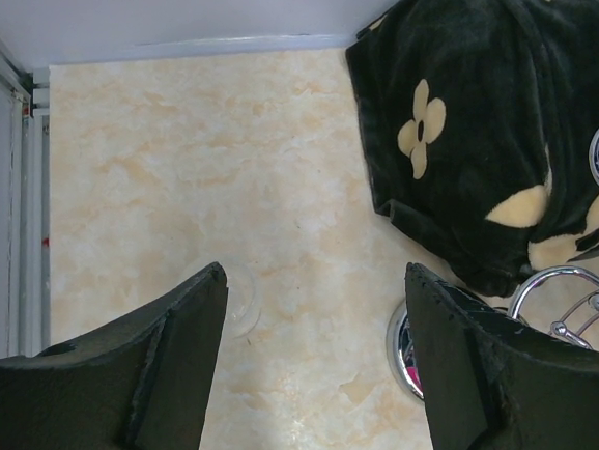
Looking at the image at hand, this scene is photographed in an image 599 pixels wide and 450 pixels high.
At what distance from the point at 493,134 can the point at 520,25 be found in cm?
11.3

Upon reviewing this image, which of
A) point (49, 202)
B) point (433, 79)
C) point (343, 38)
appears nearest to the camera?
point (433, 79)

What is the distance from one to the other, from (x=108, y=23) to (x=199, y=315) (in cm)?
51.6

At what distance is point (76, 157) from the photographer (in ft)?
1.652

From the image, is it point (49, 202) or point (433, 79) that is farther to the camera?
point (49, 202)

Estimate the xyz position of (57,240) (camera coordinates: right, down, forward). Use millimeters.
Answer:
(-280, 17, 476)

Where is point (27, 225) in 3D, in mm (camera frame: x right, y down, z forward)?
(-322, 1, 487)

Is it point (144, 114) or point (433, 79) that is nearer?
point (433, 79)

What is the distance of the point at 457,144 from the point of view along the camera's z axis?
421 millimetres

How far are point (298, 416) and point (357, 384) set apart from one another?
0.074 m

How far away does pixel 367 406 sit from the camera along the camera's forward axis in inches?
18.02

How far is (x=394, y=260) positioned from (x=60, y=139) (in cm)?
44.2

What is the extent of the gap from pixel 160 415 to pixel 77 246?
0.449 m

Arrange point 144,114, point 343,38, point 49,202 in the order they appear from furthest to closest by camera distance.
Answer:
point 343,38 > point 144,114 > point 49,202

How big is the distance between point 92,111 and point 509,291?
0.556 m

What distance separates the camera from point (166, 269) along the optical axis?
0.478 meters

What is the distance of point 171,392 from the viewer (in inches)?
3.76

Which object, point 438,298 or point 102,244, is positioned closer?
point 438,298

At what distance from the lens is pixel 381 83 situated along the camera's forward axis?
53.4cm

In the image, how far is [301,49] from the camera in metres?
0.575

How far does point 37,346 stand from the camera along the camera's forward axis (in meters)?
0.449

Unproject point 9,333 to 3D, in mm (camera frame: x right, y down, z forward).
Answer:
(-318, 119, 452)

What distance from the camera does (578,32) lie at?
37.9 centimetres
